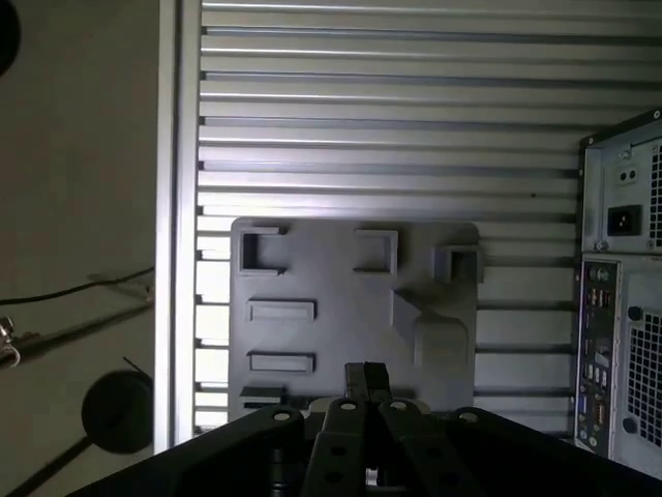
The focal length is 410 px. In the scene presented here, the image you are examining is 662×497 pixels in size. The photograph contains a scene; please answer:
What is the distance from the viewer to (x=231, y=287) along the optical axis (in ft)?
1.170

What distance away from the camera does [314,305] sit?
0.357m

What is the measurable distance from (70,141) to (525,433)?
138.8 cm

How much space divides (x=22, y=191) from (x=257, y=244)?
118.6cm

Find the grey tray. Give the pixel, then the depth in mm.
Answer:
(332, 311), 357 mm

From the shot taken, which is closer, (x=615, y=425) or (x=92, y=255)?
(x=615, y=425)

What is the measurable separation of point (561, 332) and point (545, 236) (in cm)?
8.8

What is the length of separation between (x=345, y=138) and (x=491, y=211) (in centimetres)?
14.5

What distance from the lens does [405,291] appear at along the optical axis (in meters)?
0.358

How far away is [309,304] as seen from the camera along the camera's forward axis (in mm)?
347

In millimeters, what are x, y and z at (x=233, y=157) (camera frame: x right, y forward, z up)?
(-87, 363, 84)

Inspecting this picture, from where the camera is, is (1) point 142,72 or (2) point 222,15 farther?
(1) point 142,72

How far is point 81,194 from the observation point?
3.858 ft

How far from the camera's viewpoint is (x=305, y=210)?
36.3 cm

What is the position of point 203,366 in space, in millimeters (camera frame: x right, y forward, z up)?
(-116, 366, -102)

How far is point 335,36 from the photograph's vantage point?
1.179 feet

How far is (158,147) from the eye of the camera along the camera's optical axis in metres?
0.362
